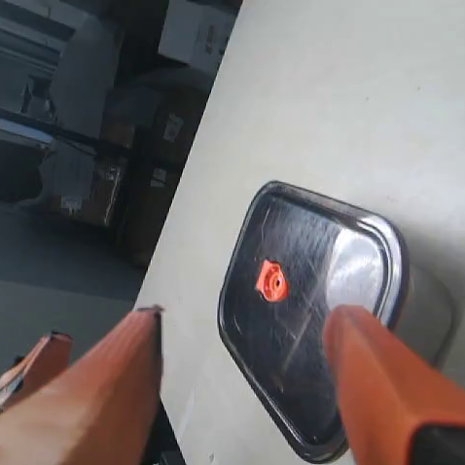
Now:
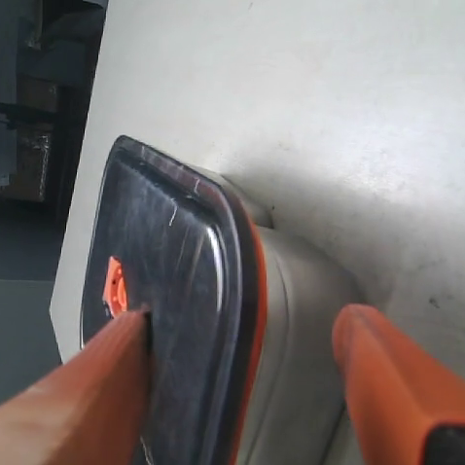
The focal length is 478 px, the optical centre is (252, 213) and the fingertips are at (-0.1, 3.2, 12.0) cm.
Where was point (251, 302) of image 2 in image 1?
[406, 283]
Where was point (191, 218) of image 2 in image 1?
[358, 235]
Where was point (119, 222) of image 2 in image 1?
[275, 236]
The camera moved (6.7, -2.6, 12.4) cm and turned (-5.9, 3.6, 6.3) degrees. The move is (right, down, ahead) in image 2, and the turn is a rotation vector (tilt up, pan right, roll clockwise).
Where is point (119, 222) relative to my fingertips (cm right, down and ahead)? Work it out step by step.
Same point in image 1: (275, 236)
Lens distortion: small
Without the rotation = (275, 236) rotated by (5.9, -3.6, -6.3) degrees = (245, 186)
Parallax in x = 245 - 119 = 126 px
Pixels from centre = 245 - 252 = -7 px
Depth = (focal length * move right - pixels from centre * move ahead) / parallax = (478 * 6.7 - (-7) * 12.4) / 126 = (3202.6 - (-86.8)) / 126 = 3289.4 / 126 = 26.1 cm
Right of the camera = (x - centre x) * depth / focal length = (119 - 252) * 26.1 / 478 = -7.3 cm
Down from the camera = (y - centre y) * depth / focal length = (222 - 213) * 26.1 / 478 = 0.5 cm
Offset = (right, down, depth) - fingertips = (-7.3, 0.5, 26.1) - (-0.1, 3.2, 12.0) = (-7.2, -2.7, 14.1) cm
Would closing now pinch that exact spot? no
